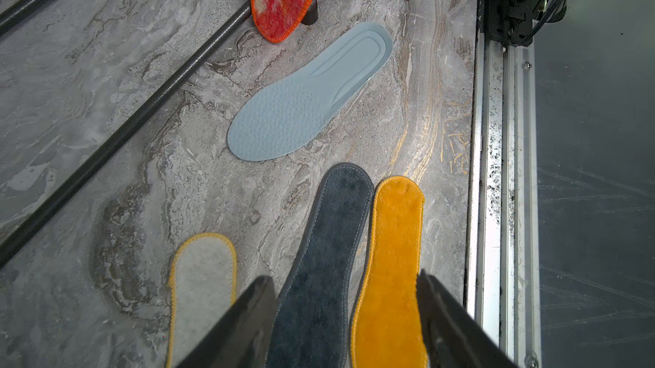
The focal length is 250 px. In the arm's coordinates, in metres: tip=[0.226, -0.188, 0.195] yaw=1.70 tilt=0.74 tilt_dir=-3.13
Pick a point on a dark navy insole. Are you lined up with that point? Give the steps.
Dark navy insole: at (324, 266)
Going straight down, the gripper lands at: (330, 245)
Gap right in the image ≈ -0.006 m
Gap up in the image ≈ -0.019 m
Image right, in the arm's axes = (cos(yaw), sin(yaw)) = (cos(1.70), sin(1.70)) = (-0.129, 0.992)
Image up, in the arm's axes = (-sin(yaw), cos(yaw)) = (-0.992, -0.129)
Move = gap right × image right + gap up × image up = -0.006 × (-0.129, 0.992) + (-0.019) × (-0.992, -0.129) = (0.020, -0.004) m
Goal = tip + move = (0.226, -0.188) + (0.020, -0.004) = (0.246, -0.192) m
Length of the move = √(0.020² + (-0.004)²) = 0.02040 m
Lined up (within 0.02 m)? 0.02040 ≥ 0.02, so no
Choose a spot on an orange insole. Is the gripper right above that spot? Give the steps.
Orange insole: at (390, 266)
Going straight down, the gripper lands at: (330, 245)
Gap right in the image ≈ 0.067 m
Gap up in the image ≈ -0.021 m
Image right, in the arm's axes = (cos(yaw), sin(yaw)) = (cos(1.70), sin(1.70)) = (-0.129, 0.992)
Image up, in the arm's axes = (-sin(yaw), cos(yaw)) = (-0.992, -0.129)
Move = gap right × image right + gap up × image up = 0.067 × (-0.129, 0.992) + (-0.021) × (-0.992, -0.129) = (0.012, 0.069) m
Goal = tip + move = (0.226, -0.188) + (0.012, 0.069) = (0.238, -0.119) m
Length of the move = √(0.012² + 0.069²) = 0.070 m
Lined up (within 0.02 m)? 0.070 ≥ 0.02, so no
